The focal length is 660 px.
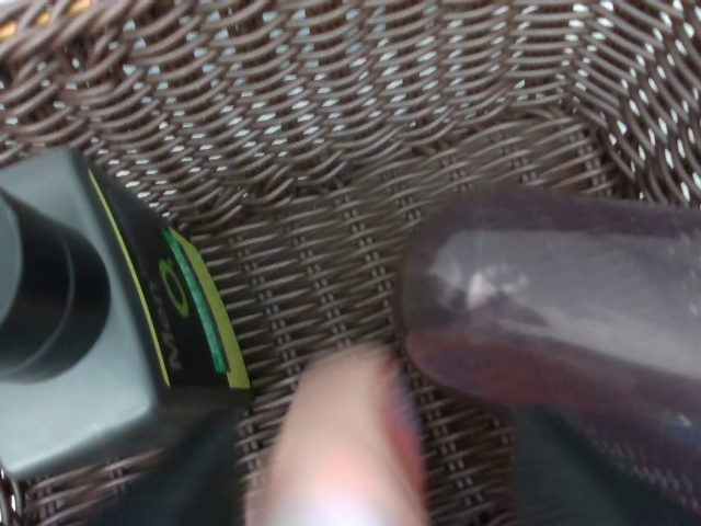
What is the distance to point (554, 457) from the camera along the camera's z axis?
0.327ft

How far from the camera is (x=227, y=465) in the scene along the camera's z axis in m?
0.11

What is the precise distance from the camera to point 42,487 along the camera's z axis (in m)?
0.24

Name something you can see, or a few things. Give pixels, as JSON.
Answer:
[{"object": "purplish cup", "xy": [571, 306]}, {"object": "dark green black-capped bottle", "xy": [108, 330]}]

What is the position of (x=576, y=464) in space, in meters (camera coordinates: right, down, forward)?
(0.032, 0.028, 0.095)

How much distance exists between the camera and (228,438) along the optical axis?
0.354 ft

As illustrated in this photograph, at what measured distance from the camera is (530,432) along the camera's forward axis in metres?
0.11

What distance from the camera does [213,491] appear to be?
100mm

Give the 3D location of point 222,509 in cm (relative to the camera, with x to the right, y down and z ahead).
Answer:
(-2.1, 3.8, 10.5)

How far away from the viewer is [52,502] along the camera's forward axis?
239 millimetres

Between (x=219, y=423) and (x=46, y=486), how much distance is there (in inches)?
6.45

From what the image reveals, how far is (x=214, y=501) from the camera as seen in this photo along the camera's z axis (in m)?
0.10
